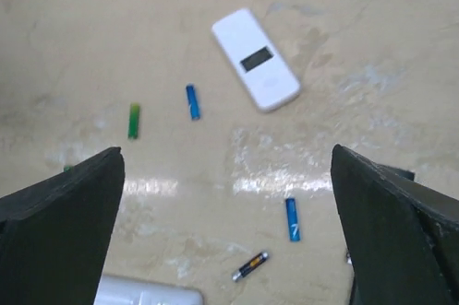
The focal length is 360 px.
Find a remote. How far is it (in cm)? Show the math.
Position in the image: (263, 71)
Edge pixels: (236, 71), (275, 48)
Apparent span = sqrt((275 - 236)^2 + (71 - 48)^2) = 45 px
True span: about 5.3 cm
Depth = focal length * true span / apparent span = 360 * 5.3 / 45 = 42.4 cm
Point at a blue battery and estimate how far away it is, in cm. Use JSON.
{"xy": [290, 202], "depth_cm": 37.5}
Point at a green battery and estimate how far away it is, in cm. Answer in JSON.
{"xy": [134, 108], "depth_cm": 43.9}
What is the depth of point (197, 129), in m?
0.43
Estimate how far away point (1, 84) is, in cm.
49.2
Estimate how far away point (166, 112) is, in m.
0.44
